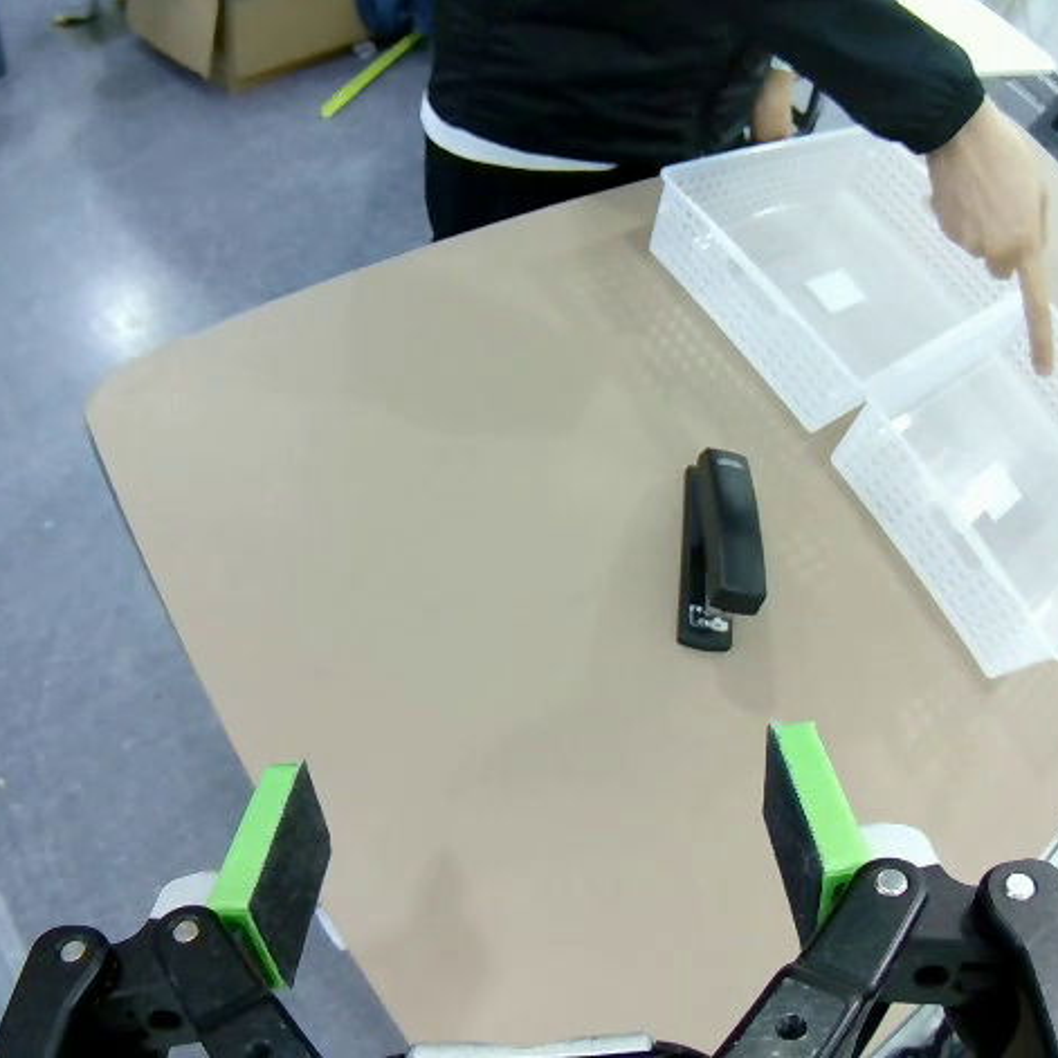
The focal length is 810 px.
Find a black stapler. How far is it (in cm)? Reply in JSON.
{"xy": [724, 549], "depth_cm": 42.6}
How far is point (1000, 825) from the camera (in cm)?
42.9
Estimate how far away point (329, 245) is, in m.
1.764
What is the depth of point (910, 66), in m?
0.356
